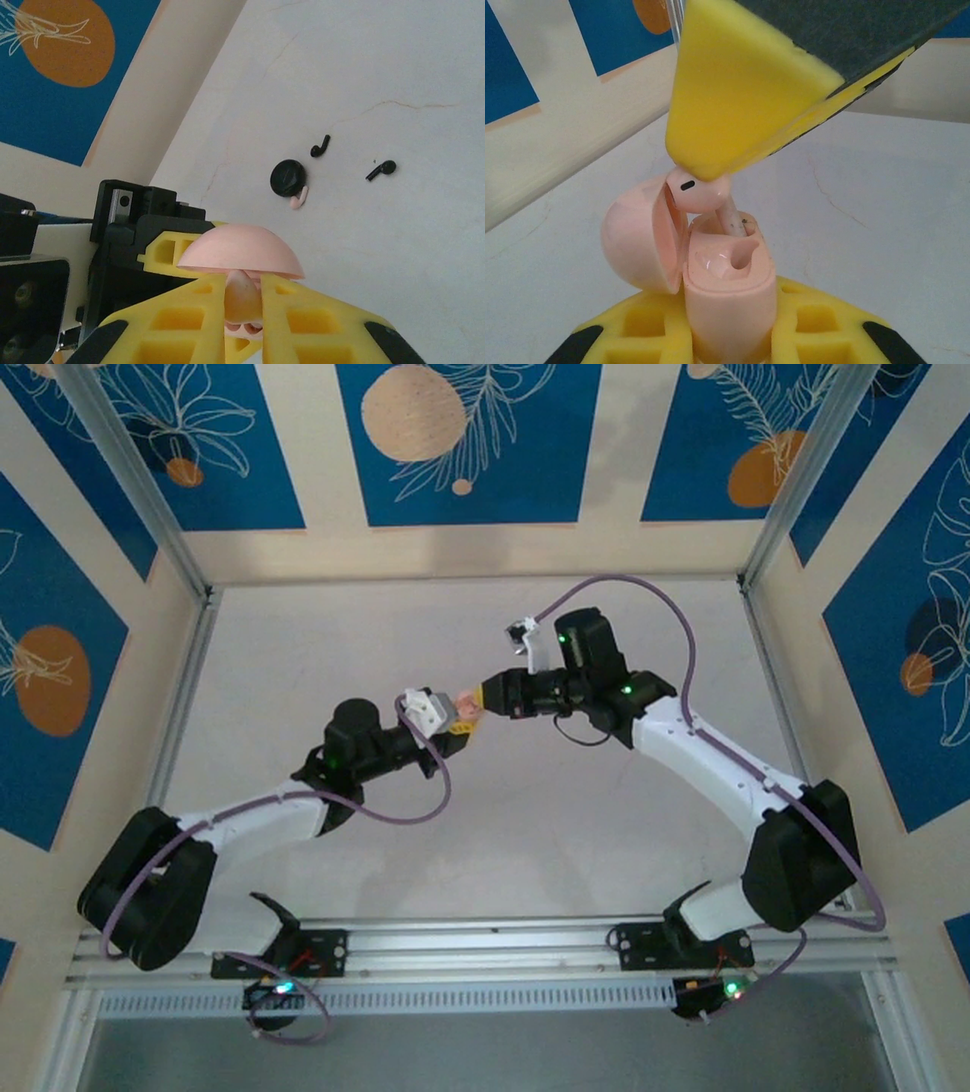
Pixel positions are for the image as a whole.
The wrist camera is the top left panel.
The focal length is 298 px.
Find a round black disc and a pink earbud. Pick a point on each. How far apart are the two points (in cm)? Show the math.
Round black disc: at (289, 179), depth ≈ 36.7 cm
Pink earbud: at (243, 293), depth ≈ 8.9 cm
Offset in the image plane ≈ 6.9 cm
Depth offset = 36.7 − 8.9 = 27.8 cm
Total distance = √(offset in the image plane² + depth offset²) = √(6.9² + 27.8²) = 28.6 cm
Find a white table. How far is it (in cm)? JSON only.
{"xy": [394, 251], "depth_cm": 27.8}
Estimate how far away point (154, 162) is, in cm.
73.1
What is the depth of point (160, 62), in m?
0.644
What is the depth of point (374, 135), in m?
0.327
